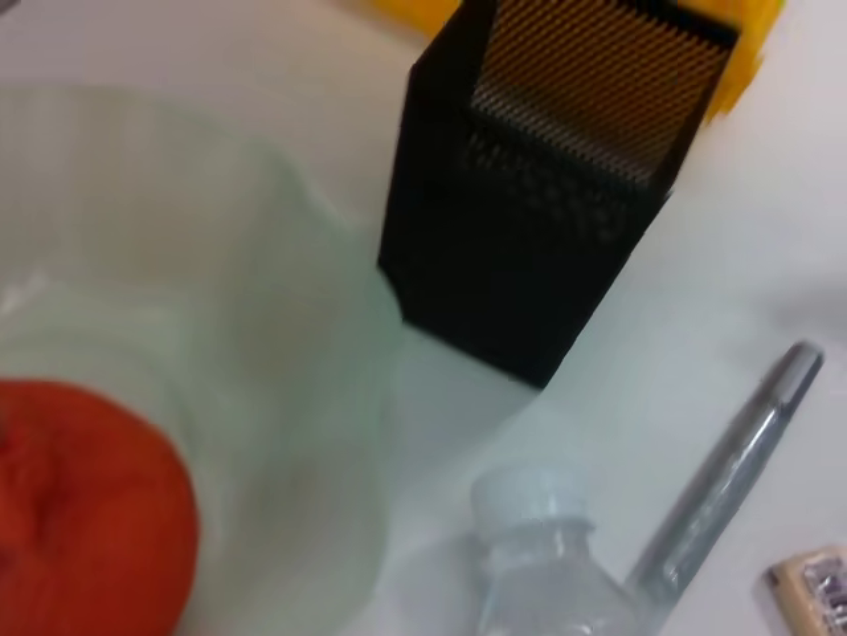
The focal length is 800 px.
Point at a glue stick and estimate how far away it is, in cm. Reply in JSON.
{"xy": [729, 477], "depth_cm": 26.6}
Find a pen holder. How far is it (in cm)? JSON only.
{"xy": [556, 225], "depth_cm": 21.8}
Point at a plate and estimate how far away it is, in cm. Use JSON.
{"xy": [200, 306], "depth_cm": 27.8}
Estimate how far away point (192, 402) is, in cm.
26.7
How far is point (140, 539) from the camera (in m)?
0.208
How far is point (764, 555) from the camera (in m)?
0.268
